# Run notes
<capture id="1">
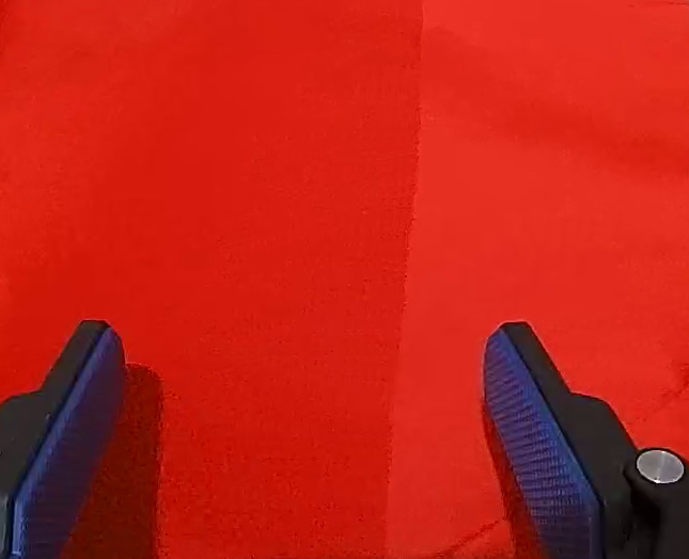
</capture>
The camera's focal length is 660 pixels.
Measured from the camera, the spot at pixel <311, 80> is 206 mm away.
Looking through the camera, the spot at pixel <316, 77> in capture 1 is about 207 mm away.
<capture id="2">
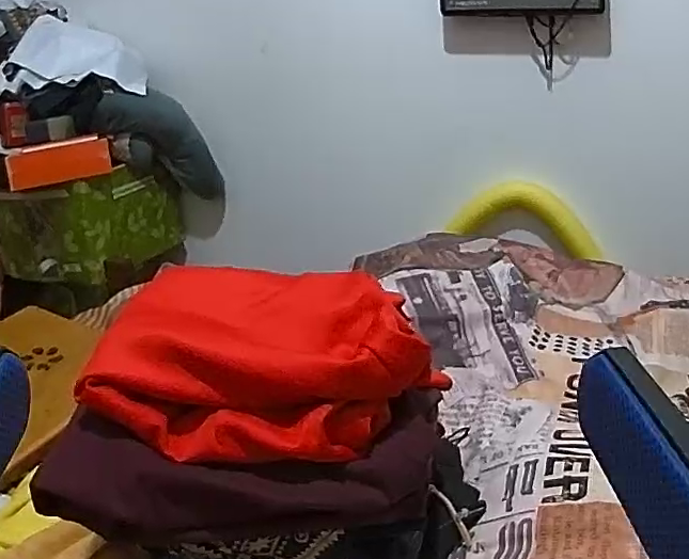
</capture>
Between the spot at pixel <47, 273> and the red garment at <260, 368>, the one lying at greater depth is the spot at pixel <47, 273>.
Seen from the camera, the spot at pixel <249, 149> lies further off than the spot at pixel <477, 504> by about 1242 mm.
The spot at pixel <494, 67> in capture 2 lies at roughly 1500 mm from the camera.
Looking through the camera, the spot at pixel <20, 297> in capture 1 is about 151 mm away.
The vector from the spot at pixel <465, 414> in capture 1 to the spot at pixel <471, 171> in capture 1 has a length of 75 mm.
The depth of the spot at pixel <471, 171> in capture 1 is 183 mm.
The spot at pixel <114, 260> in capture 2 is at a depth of 1660 mm.
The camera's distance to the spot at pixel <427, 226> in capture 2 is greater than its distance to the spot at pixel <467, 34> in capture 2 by 239 mm.
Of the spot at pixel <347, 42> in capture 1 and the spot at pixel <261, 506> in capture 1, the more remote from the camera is the spot at pixel <347, 42> in capture 1.
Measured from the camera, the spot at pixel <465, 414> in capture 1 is 138 mm away.
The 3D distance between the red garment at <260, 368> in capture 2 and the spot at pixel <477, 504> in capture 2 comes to 266 mm.
